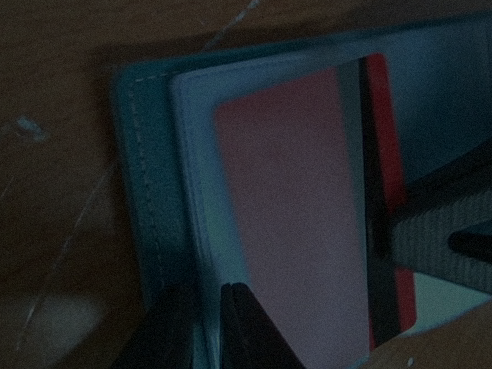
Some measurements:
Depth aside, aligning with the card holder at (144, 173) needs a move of 1.2 cm to the left and 3.0 cm up.
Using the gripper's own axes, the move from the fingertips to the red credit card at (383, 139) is 4.8 cm to the right, 2.5 cm up and 3.8 cm forward.
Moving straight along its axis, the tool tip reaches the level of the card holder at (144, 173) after 0.7 cm.
